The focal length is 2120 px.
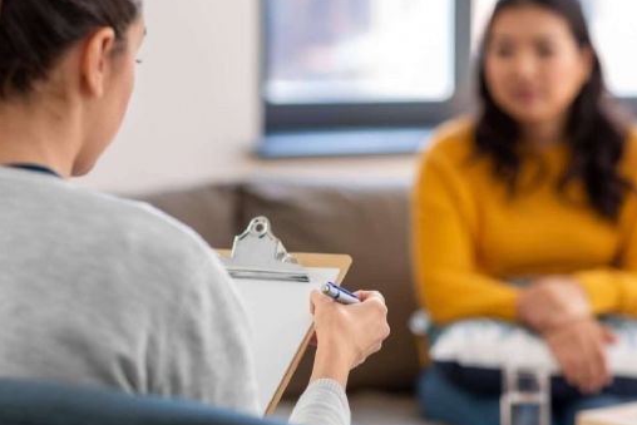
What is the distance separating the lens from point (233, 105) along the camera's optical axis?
466 centimetres

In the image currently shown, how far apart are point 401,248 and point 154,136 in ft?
1.95

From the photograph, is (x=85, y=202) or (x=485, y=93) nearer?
(x=85, y=202)

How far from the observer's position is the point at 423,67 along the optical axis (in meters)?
5.29

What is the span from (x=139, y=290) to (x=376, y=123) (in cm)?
385

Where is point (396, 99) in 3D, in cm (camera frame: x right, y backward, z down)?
(19, -523, -28)

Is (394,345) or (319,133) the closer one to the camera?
(394,345)

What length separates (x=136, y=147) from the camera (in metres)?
4.39

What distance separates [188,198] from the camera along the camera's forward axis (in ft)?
13.6

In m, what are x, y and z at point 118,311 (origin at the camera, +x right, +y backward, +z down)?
(-0.13, -1.38, 0.06)

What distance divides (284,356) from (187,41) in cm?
299

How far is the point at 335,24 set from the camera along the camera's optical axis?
524 cm

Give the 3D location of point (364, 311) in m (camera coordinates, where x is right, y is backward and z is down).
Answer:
(0.03, -1.61, 0.08)

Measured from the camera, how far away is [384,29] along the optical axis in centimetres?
529

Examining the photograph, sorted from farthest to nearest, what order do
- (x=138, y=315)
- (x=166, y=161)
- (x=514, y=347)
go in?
(x=166, y=161) > (x=514, y=347) > (x=138, y=315)

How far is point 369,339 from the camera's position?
5.27 feet

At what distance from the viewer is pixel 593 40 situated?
410cm

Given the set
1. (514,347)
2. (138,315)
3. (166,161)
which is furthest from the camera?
(166,161)

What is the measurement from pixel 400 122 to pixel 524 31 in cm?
128

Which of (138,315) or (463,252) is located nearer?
(138,315)

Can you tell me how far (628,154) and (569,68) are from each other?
0.68ft

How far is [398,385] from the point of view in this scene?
163 inches

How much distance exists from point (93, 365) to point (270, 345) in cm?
20
